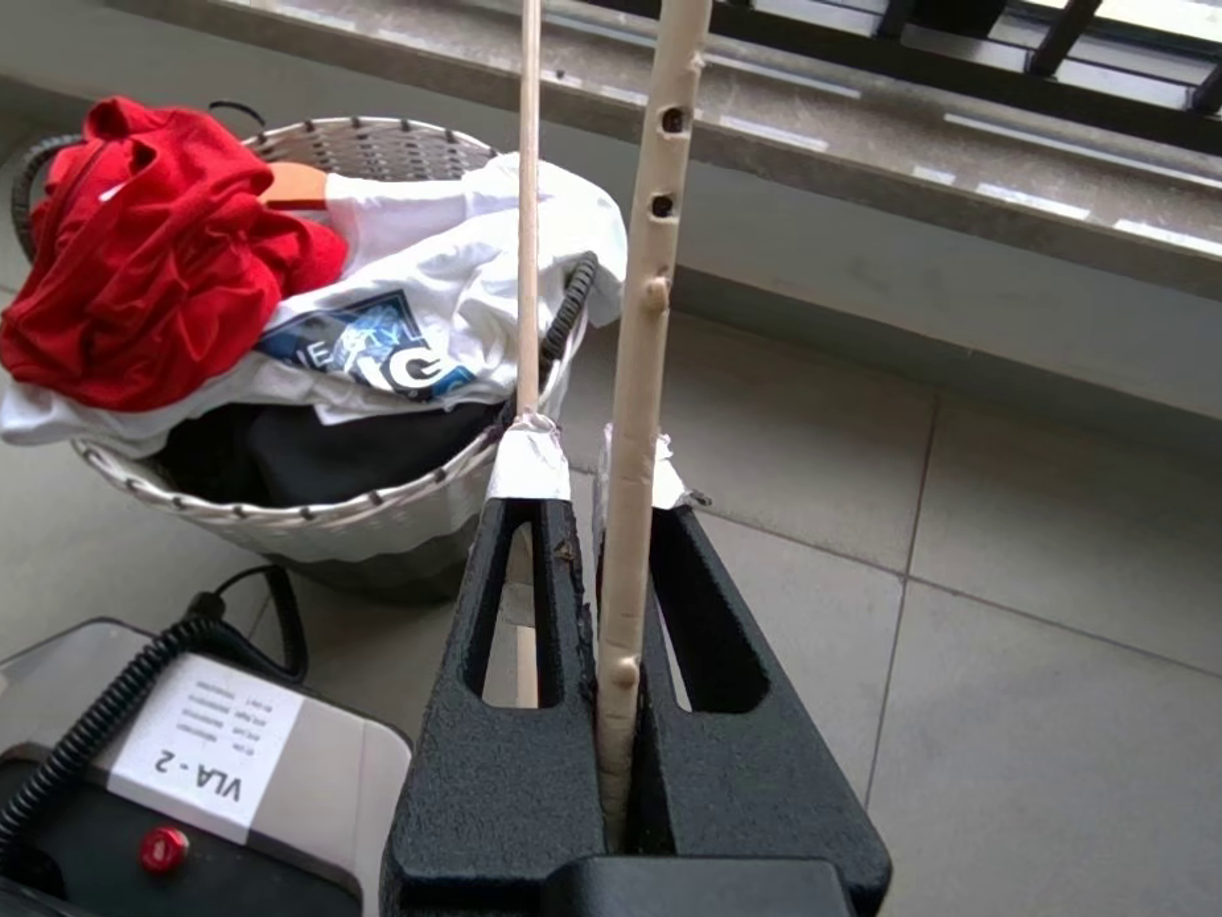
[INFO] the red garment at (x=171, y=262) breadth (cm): 20.5
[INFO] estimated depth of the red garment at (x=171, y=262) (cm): 52.1
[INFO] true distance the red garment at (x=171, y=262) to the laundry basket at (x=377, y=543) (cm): 22.4
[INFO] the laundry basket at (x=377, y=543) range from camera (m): 0.597
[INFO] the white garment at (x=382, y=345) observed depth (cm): 58.9
